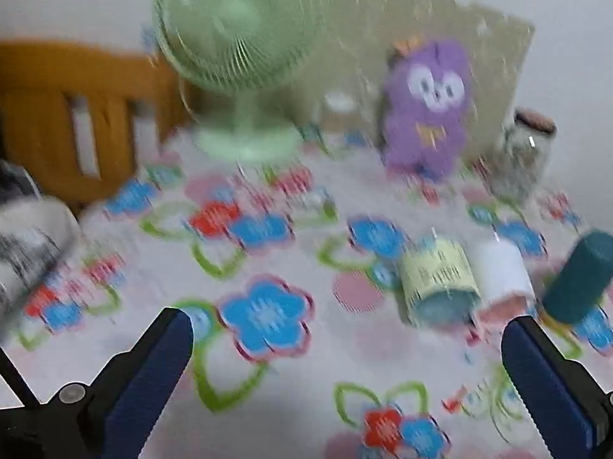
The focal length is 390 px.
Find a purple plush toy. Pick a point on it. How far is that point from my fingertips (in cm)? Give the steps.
Where the fingertips would meet: pixel (343, 305), depth ≈ 13.1 cm
Purple plush toy: pixel (430, 83), depth ≈ 56.6 cm
Ahead = object depth − fingertip depth = 56.6 − 13.1 = 43.5 cm
Right of the fingertips ≈ 13.2 cm
Down from the fingertips ≈ -22.0 cm
Total distance = √(ahead² + right² + down²) = √(43.5² + 13.2² + (-22.0)²) = 50.5 cm
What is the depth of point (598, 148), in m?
0.680
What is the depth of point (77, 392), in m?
0.063
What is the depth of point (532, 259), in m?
0.471
